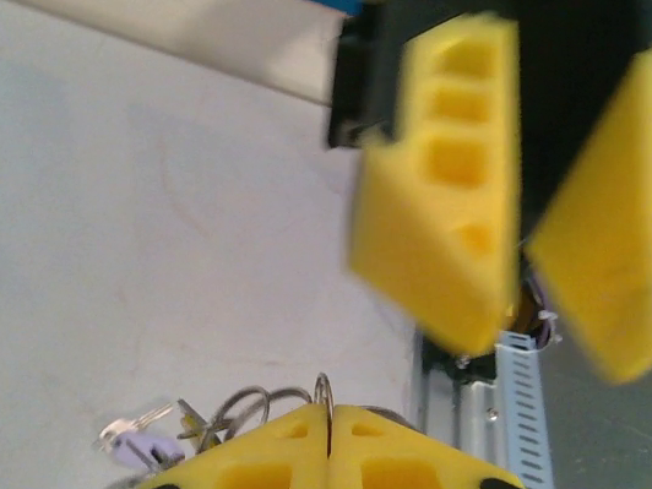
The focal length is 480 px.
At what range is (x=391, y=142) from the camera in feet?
0.279

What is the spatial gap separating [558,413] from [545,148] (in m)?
0.381

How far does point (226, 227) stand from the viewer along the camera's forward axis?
496 millimetres

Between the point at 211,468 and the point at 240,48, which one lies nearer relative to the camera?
the point at 211,468

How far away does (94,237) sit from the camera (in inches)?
17.57

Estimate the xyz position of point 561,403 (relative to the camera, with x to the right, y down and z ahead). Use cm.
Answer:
(22.0, 14.8, 44.5)

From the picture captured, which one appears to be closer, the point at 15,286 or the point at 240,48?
the point at 15,286

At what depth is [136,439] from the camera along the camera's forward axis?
334 mm

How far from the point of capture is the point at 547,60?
0.396 feet

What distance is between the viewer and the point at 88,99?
0.587m

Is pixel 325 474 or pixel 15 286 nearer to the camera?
pixel 325 474

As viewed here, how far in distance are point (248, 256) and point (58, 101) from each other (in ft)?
1.043

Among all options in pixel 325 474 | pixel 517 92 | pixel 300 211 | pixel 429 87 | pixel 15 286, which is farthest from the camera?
pixel 300 211

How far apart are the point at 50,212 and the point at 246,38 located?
0.388 m

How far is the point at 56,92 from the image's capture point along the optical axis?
1.905 feet

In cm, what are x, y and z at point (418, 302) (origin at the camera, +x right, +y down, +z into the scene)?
(1.6, 1.0, 8.6)

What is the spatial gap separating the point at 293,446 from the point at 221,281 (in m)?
0.385

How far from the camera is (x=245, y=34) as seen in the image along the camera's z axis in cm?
69.2

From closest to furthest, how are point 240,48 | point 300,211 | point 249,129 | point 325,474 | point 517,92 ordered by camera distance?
point 325,474
point 517,92
point 300,211
point 249,129
point 240,48

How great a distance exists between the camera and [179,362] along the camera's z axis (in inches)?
15.02

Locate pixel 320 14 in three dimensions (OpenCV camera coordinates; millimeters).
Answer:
(-8, -311, 652)

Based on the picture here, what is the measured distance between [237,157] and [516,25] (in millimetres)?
490

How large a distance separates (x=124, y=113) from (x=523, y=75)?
1.839 ft
